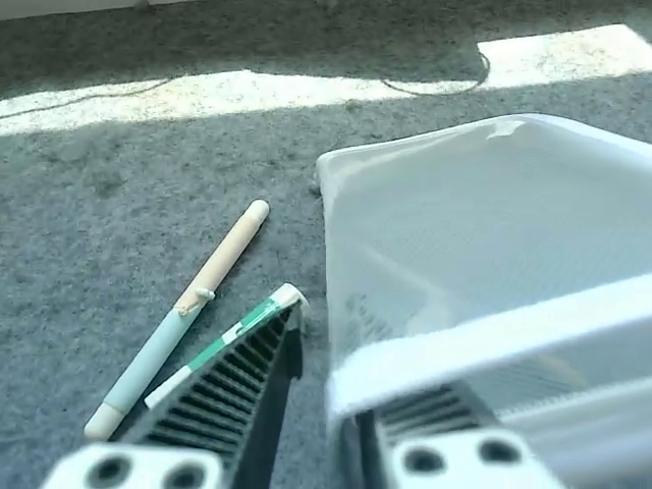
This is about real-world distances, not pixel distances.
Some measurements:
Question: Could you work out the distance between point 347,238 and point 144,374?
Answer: 0.122 m

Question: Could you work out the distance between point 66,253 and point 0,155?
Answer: 0.103 m

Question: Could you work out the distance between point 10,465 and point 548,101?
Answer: 0.381 m

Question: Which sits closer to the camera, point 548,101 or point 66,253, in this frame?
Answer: Point 66,253, I think.

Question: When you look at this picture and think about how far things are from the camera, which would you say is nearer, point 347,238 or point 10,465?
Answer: Point 10,465 is closest.

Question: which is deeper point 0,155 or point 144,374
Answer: Point 0,155, by depth.

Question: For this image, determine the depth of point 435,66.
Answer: I'd say 0.359 m.

